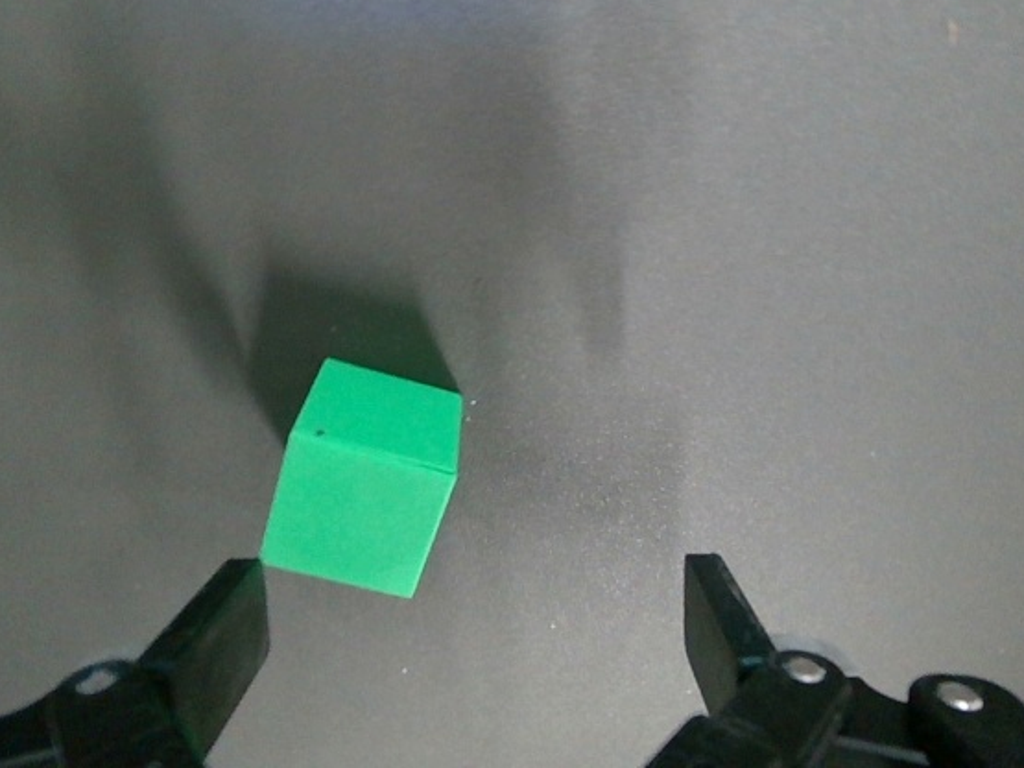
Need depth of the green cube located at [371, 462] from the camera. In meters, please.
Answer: Its depth is about 0.141 m.
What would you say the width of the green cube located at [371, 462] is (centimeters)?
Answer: I'd estimate 3.3 cm.
